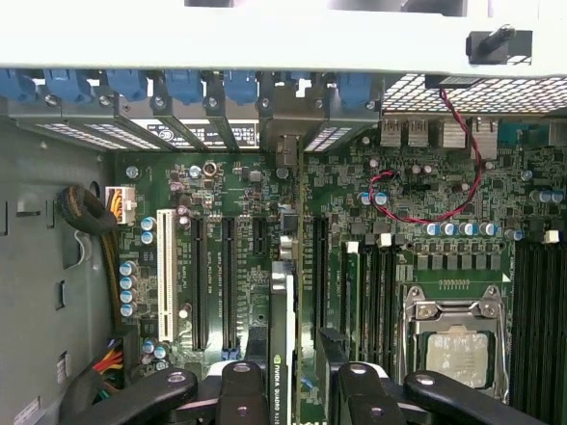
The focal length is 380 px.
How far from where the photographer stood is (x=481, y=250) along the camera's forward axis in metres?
0.266

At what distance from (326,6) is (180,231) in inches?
7.40

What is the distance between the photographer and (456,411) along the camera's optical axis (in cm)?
8.8

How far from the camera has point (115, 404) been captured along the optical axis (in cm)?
8.5

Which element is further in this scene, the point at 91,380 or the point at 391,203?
the point at 391,203

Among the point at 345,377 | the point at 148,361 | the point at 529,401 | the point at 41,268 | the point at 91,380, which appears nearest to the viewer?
the point at 345,377

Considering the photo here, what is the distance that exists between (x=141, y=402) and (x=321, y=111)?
111mm

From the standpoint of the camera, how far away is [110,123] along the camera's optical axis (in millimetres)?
158

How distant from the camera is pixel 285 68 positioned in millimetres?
107

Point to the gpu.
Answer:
[281, 370]

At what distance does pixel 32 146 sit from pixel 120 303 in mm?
124

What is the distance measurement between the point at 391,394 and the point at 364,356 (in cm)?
17.3

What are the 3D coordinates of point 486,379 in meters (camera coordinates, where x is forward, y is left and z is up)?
(0.265, -0.143, -0.118)

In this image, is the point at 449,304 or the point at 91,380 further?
the point at 449,304

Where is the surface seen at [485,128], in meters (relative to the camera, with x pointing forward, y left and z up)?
(0.234, -0.124, 0.051)

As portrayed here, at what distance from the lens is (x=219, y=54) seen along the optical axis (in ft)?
0.342

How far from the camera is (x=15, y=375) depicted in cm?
15.7

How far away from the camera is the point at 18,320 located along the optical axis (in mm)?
160
